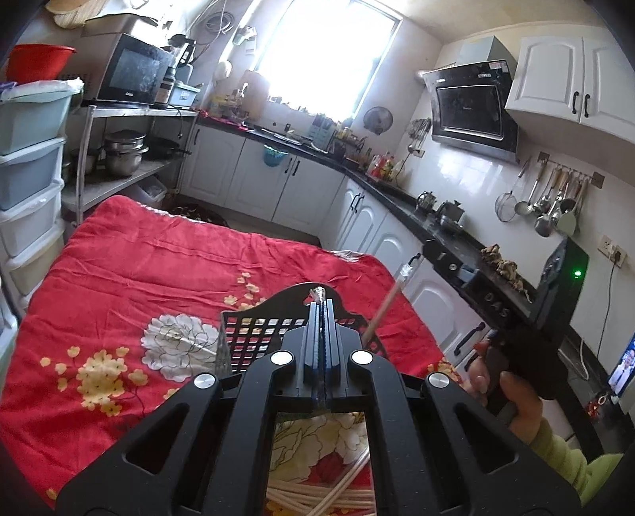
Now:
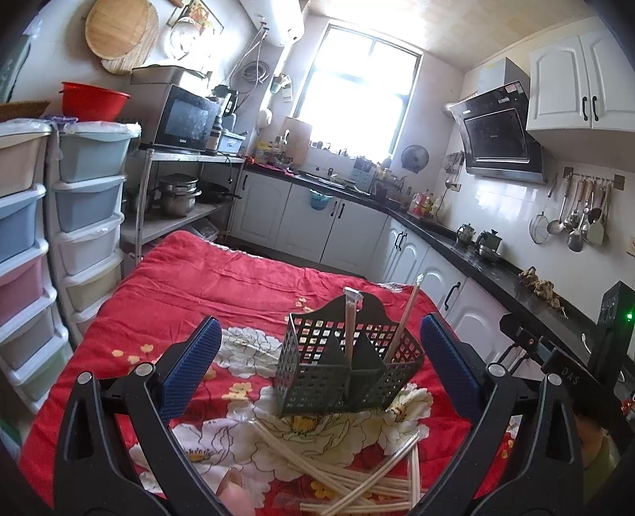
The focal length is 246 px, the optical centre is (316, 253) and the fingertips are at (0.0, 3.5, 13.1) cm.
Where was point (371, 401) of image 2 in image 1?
[325, 404]
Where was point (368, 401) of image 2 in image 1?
[322, 405]
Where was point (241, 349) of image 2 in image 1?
[174, 344]
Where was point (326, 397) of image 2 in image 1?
[272, 407]
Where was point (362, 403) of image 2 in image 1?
[316, 407]
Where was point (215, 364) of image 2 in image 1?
[146, 367]
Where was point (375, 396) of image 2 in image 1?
[330, 398]
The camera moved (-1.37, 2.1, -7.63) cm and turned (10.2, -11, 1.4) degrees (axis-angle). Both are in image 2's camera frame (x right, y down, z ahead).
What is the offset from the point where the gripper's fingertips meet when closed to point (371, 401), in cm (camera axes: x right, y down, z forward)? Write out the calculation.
Match in image 1: (325, 404)
Lens distortion: large, but it has little effect on this depth
Without the rotation = (325, 404) rotated by (-10.2, 11, -1.4) degrees = (383, 478)
Disparity in y = 478 - 401 = 77 px
Pixels from centre = 478 - 253 = 225 px
Depth = (focal length * move down - pixels from centre * move ahead) / disparity = (246 * 2.1 - 225 * (-7.63)) / 77 = (516.6 - (-1716.75)) / 77 = 2233.35 / 77 = 29.0 cm
Right of the camera ~ 7.6 cm
Down from the camera ~ 20.5 cm
From the fingertips = (right, down, depth) - fingertips = (7.6, 20.5, 29.0) - (0.0, 3.5, 13.1) = (7.6, 17.0, 15.9) cm
Between the fingers? no
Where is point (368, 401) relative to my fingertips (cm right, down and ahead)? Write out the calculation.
Match in image 1: (322, 405)
Lens distortion: large, but it has little effect on this depth
Without the rotation = (322, 405) rotated by (-10.2, 11, -1.4) degrees = (380, 479)
Disparity in y = 479 - 401 = 78 px
Pixels from centre = 479 - 253 = 226 px
Depth = (focal length * move down - pixels from centre * move ahead) / disparity = (246 * 2.1 - 226 * (-7.63)) / 78 = (516.6 - (-1724.38)) / 78 = 2240.98 / 78 = 28.7 cm
Right of the camera ~ 7.1 cm
Down from the camera ~ 20.4 cm
From the fingertips = (right, down, depth) - fingertips = (7.1, 20.4, 28.7) - (0.0, 3.5, 13.1) = (7.1, 16.9, 15.6) cm
Between the fingers? no
